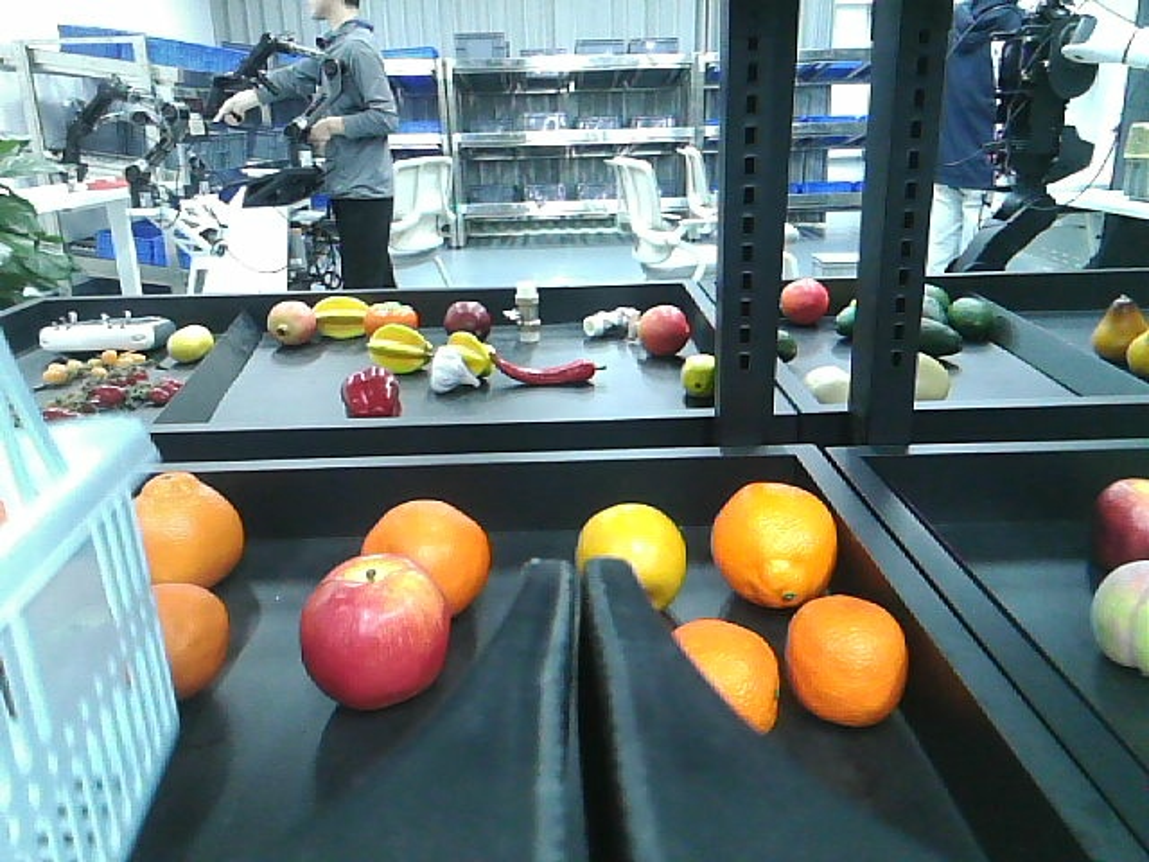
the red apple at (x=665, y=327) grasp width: 8 cm
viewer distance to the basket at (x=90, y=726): 40 cm
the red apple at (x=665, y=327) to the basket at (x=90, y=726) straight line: 107 cm
